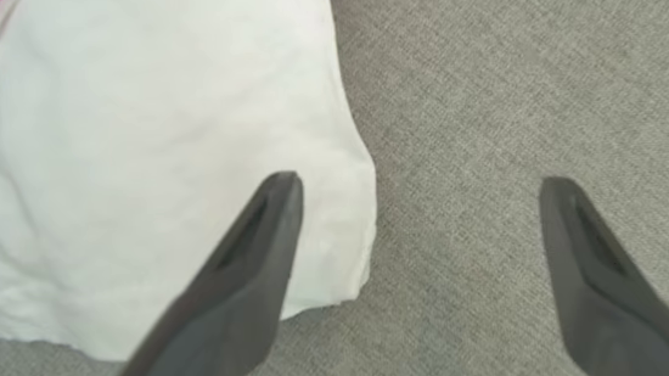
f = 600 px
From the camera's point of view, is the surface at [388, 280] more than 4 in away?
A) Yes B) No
A)
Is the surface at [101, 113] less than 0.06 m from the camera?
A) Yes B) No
B)
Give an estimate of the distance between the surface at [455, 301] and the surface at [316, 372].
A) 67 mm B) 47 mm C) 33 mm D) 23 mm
B)
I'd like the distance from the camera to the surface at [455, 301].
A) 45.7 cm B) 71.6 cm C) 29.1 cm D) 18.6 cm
D)
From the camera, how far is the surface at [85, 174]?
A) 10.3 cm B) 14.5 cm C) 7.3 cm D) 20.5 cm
B)
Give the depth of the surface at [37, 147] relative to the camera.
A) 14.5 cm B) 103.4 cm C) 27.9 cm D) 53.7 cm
A)
